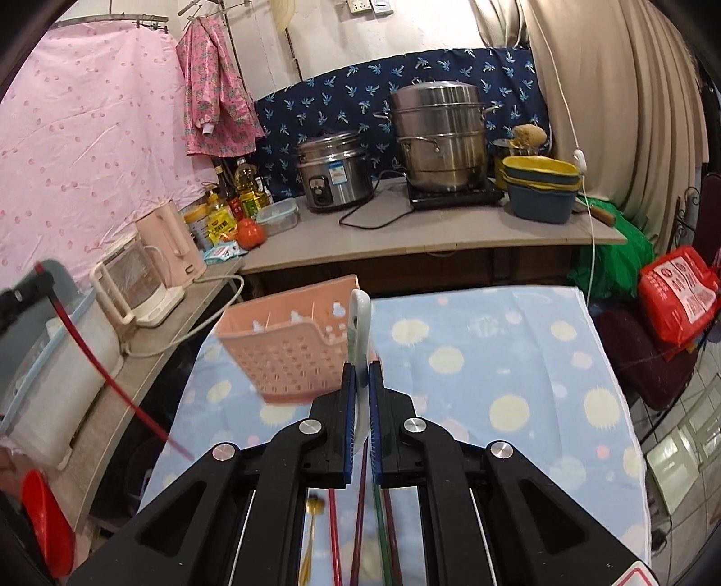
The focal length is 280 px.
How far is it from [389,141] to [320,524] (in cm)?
119.1

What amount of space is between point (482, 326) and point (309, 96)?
1.069 metres

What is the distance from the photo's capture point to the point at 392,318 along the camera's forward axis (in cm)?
48.0

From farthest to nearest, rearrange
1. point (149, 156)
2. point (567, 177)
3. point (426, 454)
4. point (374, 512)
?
point (149, 156) > point (567, 177) > point (374, 512) > point (426, 454)

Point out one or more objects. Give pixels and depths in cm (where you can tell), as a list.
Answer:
- steel steamer pot [440,135]: 62.0 cm
- gold spoon [313,510]: 24.8 cm
- blue dotted tablecloth [496,361]: 35.7 cm
- white ceramic spoon [359,334]
- red bag [681,293]
- rice cooker [336,171]: 82.6 cm

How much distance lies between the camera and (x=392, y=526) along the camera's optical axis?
8.58 inches

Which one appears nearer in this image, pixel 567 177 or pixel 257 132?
pixel 567 177

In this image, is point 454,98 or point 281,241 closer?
point 454,98

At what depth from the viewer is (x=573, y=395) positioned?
0.893 ft

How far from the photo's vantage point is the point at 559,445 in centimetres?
23.1

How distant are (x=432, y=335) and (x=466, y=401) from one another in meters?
0.132

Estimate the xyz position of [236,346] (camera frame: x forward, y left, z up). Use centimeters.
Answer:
(31.9, 15.6, -5.4)

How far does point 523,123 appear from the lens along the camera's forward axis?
74.3cm

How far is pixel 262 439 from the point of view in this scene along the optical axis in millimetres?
341

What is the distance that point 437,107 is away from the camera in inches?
22.65

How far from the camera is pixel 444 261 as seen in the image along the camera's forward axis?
74.6 centimetres

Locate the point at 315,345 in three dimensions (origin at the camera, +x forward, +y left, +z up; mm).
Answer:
(318, 54, -49)

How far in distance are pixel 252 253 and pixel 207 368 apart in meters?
0.429
